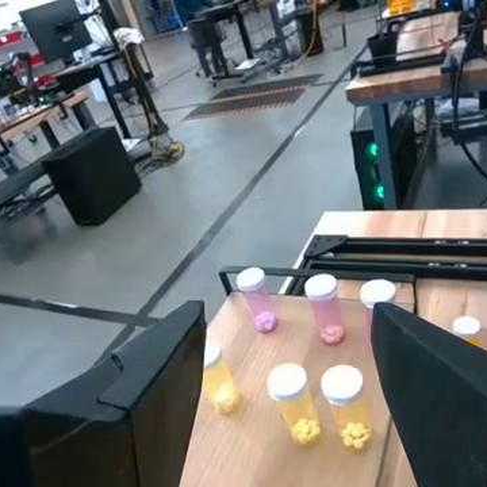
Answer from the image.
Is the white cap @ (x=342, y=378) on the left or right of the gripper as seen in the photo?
Right

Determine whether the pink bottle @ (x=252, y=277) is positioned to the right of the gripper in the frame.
No

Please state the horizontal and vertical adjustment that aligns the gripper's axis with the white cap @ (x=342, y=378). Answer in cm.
Right 4.4 centimeters and down 11.8 centimeters

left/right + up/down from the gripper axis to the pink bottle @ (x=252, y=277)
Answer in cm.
Left 1.5 centimeters and down 10.7 centimeters

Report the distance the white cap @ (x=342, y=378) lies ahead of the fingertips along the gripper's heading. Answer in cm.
13.6 centimeters

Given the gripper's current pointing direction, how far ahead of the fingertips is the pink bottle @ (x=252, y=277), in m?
0.268 meters

